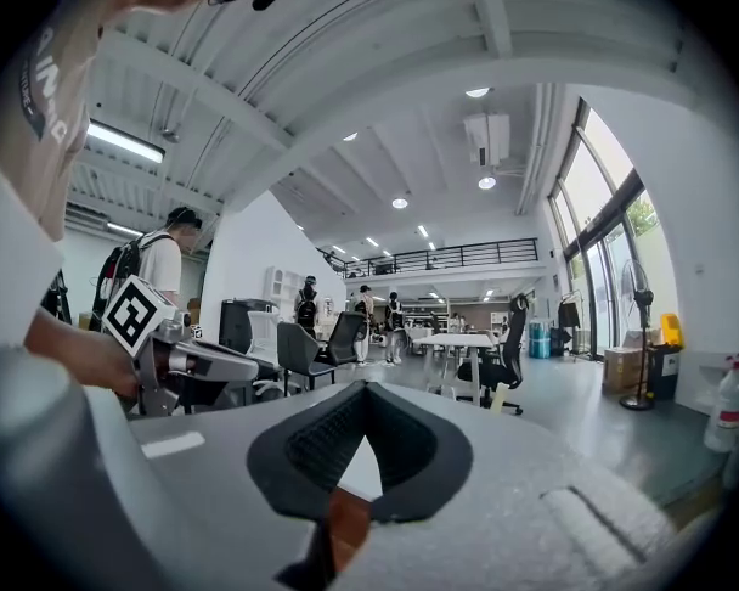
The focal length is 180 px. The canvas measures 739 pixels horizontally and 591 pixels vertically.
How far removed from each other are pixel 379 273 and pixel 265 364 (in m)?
5.983

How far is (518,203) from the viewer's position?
4.599m

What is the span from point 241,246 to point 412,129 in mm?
4770

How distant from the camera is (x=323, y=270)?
4908mm

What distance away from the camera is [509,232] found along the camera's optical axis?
4879mm

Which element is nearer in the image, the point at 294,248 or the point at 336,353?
the point at 336,353

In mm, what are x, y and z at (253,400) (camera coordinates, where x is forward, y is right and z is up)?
(1402, -1076, -984)

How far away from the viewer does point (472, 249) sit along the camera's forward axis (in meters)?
5.509

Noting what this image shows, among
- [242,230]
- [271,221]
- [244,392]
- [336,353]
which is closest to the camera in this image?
[244,392]

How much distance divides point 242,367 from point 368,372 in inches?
119.11

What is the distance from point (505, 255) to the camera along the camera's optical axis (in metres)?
4.915

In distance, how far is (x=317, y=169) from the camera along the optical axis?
505.1 centimetres

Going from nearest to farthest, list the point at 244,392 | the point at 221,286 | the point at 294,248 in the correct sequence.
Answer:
the point at 244,392
the point at 221,286
the point at 294,248

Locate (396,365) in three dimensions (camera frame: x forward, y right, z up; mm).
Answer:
(3546, 552, -1407)

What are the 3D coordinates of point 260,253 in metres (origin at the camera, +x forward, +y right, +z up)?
(3.249, -2.138, 0.826)

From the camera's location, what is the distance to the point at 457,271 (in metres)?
5.533

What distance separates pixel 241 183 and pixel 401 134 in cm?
413.8

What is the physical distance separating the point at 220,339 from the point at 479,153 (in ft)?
19.606

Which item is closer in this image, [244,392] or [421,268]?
[244,392]

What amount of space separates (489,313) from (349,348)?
582.5 centimetres

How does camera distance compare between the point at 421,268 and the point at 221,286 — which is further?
the point at 421,268

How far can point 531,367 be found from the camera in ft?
8.487

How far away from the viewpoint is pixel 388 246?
7.238 metres
